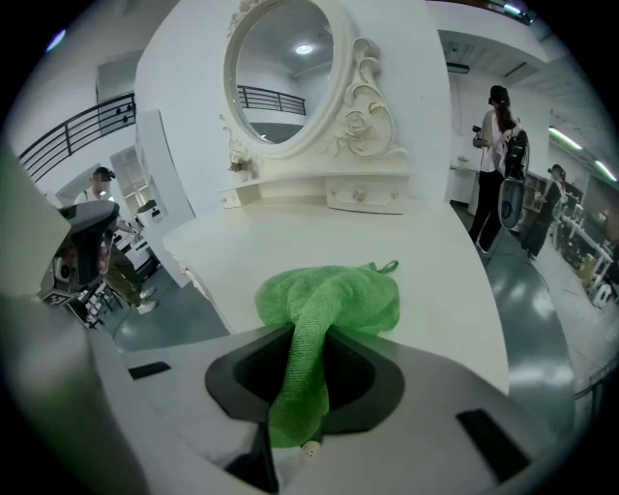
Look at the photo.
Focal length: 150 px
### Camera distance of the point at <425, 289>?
12.9 cm.

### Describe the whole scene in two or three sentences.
A gripper holds a green cloth over the top of a white dressing table with an ornate oval mirror. Behind it is a large white room with a glossy floor and black railings higher up. A few people in dark caps stand in the background on both sides, near various pieces of equipment.

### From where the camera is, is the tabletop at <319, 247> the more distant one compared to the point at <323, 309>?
Yep.

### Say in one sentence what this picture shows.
It is a wide, round-edged view of a gripper holding a green cloth at a white vanity table, with people in the room behind.

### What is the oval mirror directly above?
The oval mirror is above the white table's small raised shelf and drawers.

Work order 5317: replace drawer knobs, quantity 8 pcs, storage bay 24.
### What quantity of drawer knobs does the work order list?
The work order lists 8 pcs.

